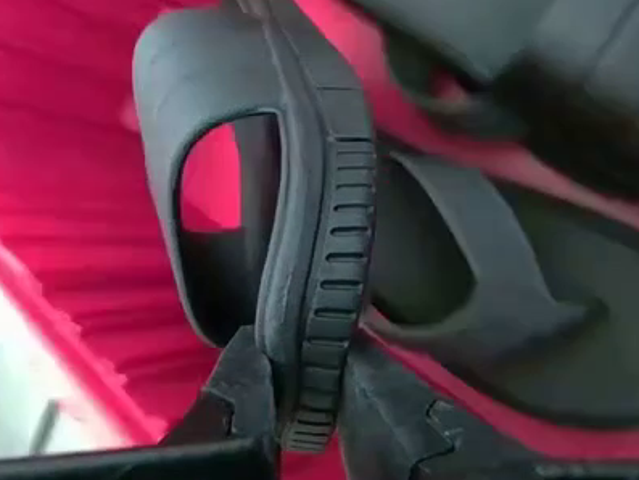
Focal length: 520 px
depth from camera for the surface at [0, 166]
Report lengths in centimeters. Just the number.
30

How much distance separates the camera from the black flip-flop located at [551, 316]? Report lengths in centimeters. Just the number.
25

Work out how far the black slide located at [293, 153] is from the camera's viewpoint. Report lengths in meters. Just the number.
0.10

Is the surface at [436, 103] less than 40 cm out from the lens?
yes

